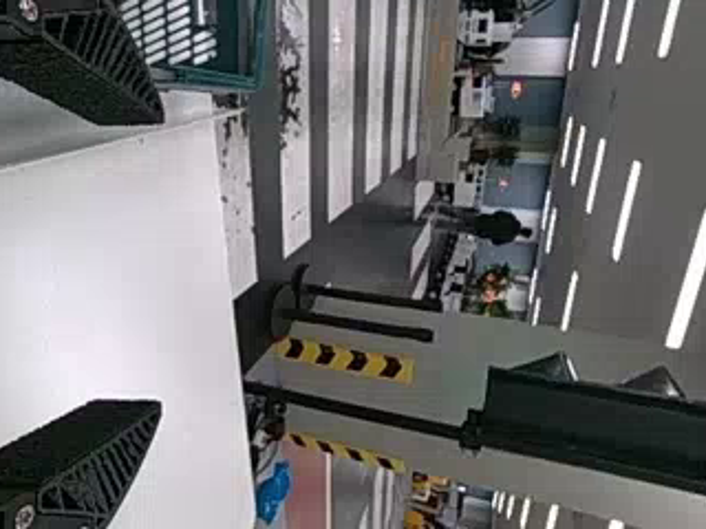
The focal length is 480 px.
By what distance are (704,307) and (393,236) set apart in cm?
307.8

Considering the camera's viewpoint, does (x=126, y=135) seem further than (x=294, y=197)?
No

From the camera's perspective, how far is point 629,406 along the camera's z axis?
162.9cm

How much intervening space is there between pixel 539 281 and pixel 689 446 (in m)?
11.897

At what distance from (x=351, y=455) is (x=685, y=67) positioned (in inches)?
187.76

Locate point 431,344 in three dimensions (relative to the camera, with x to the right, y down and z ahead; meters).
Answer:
(0.461, 0.475, 2.836)

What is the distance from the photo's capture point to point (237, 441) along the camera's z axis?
31.75 inches

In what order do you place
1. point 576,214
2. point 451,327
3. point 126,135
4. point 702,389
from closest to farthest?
point 126,135 < point 702,389 < point 451,327 < point 576,214

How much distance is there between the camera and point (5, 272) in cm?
38.0

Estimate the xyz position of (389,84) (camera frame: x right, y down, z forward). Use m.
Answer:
(0.349, -1.729, 4.584)

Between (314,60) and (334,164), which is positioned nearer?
(314,60)

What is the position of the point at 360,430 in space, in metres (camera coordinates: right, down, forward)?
(0.045, 0.975, 2.800)

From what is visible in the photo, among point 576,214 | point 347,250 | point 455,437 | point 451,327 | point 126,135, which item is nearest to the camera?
point 126,135

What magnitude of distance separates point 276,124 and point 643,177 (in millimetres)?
4817

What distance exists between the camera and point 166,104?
54.1cm

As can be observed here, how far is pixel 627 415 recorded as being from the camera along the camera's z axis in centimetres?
163.0

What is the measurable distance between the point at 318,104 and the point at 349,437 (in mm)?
2035

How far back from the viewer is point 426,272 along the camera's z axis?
9209 mm

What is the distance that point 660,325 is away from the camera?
4381mm

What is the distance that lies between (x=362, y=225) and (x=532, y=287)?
1083.1cm

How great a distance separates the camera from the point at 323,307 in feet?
11.220

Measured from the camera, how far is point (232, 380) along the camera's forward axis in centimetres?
76.2
